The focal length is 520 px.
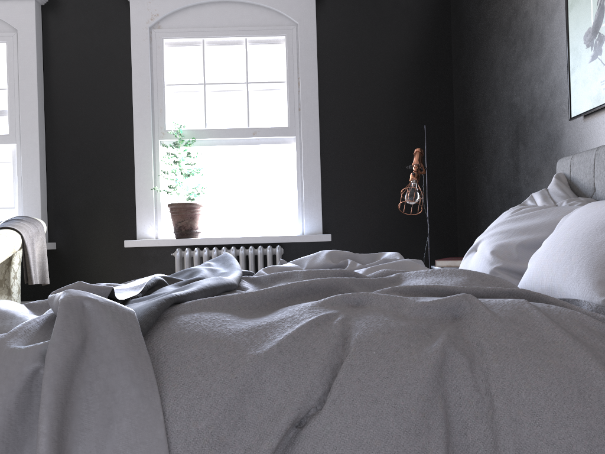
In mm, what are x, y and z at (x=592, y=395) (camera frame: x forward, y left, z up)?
(1142, -632, -344)

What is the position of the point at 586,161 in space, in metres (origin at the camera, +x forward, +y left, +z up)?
(2.70, -1.46, 0.39)

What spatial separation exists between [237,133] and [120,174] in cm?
127

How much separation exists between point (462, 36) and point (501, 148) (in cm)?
150

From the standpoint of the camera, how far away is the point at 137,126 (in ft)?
17.0

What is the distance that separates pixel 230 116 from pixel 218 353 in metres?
4.29

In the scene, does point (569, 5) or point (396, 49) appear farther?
point (396, 49)

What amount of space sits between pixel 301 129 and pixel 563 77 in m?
2.57

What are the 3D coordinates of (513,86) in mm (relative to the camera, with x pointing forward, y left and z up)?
(3929, -1580, 1131)

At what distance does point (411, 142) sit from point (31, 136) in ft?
12.5

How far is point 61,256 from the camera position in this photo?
17.4ft

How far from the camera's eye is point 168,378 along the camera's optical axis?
1208 millimetres

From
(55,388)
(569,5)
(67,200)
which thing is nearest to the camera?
(55,388)

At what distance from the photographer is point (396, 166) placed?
5362mm

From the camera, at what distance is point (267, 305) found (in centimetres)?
164

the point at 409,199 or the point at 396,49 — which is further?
the point at 396,49

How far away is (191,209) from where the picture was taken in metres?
5.02

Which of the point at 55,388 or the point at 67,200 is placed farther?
the point at 67,200

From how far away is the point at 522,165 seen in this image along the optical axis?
381cm

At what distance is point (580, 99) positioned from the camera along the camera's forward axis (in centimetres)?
293

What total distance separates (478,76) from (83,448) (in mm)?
4503

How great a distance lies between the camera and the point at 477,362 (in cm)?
127

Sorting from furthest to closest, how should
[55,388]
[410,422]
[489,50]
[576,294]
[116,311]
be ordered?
[489,50], [576,294], [116,311], [410,422], [55,388]
